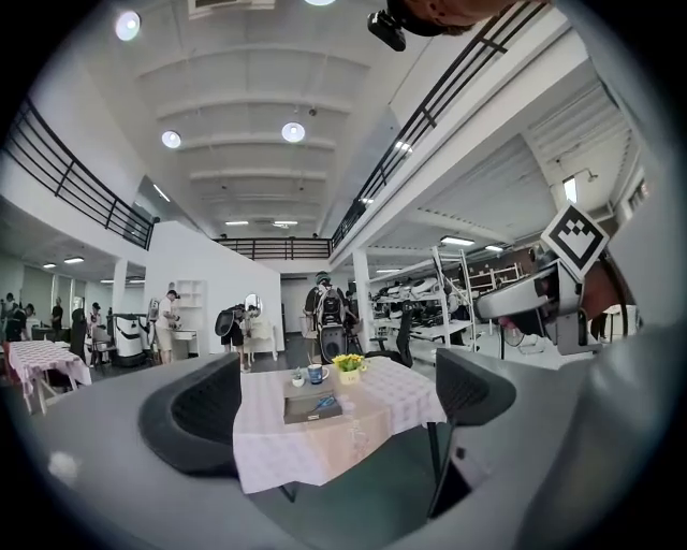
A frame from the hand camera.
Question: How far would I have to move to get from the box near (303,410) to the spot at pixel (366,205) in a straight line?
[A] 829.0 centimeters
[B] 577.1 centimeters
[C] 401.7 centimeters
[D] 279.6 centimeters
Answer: C

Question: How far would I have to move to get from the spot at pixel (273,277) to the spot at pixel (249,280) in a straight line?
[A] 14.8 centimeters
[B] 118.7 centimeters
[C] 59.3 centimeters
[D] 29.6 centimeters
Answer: C

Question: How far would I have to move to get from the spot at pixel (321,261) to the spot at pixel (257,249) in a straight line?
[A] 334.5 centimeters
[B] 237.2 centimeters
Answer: B

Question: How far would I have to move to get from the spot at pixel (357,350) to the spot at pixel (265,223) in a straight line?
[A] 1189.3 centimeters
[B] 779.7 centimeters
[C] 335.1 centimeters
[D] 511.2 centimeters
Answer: B

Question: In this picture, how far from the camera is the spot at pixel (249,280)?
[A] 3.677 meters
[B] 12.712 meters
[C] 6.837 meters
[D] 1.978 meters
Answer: A

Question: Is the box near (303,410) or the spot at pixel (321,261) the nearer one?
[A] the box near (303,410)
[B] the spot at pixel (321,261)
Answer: A

